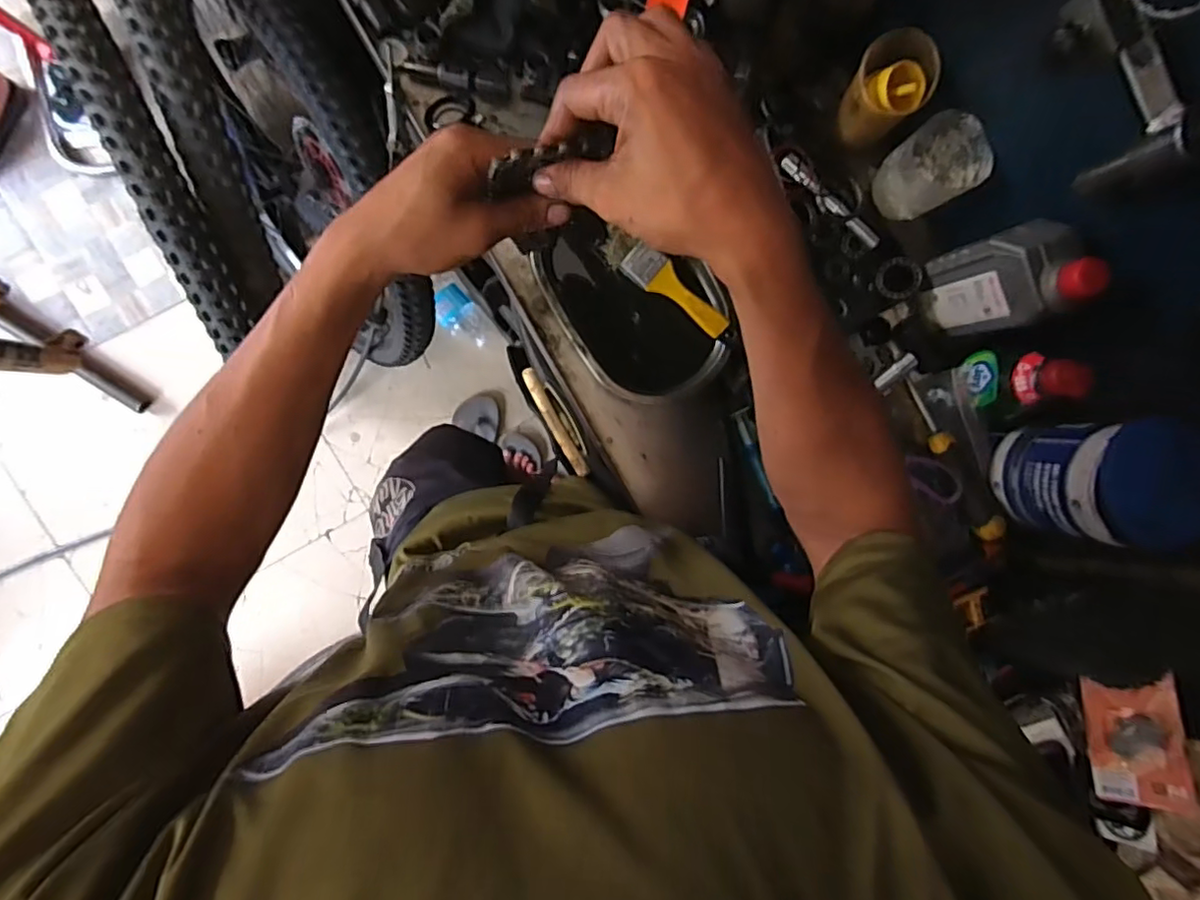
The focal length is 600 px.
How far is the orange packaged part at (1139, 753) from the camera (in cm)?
58.2
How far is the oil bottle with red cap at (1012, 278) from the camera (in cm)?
53.6
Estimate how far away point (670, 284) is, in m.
0.566
